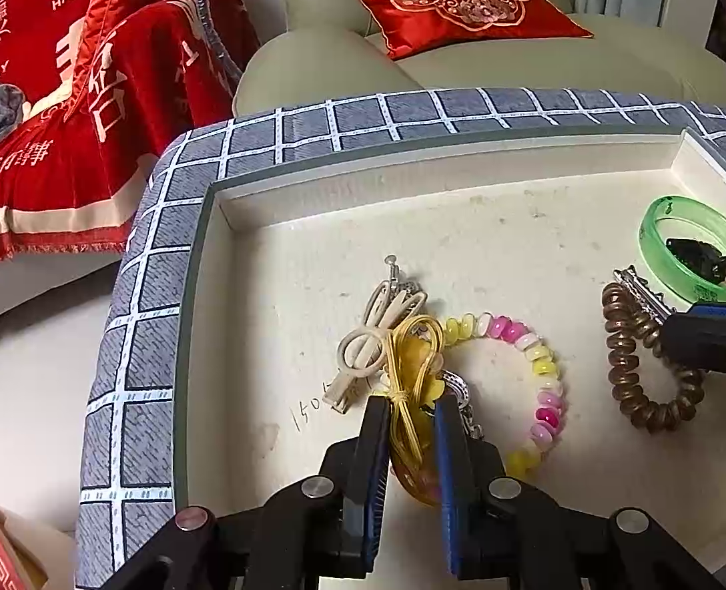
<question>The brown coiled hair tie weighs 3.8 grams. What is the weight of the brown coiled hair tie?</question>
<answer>3.8 grams</answer>
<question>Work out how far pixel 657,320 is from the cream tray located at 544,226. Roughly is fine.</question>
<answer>about 7cm</answer>
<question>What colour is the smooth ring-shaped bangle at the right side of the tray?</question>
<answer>Green</answer>
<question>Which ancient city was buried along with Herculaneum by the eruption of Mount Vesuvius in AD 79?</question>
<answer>Pompeii</answer>
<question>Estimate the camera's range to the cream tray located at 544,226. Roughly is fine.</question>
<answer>about 19cm</answer>
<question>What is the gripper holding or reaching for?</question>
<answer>A looped yellow cord</answer>
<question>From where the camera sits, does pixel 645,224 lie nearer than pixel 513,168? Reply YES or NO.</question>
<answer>YES</answer>
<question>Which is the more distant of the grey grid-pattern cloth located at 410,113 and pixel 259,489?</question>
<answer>the grey grid-pattern cloth located at 410,113</answer>
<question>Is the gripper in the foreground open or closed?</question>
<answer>The gripper is partly open.</answer>
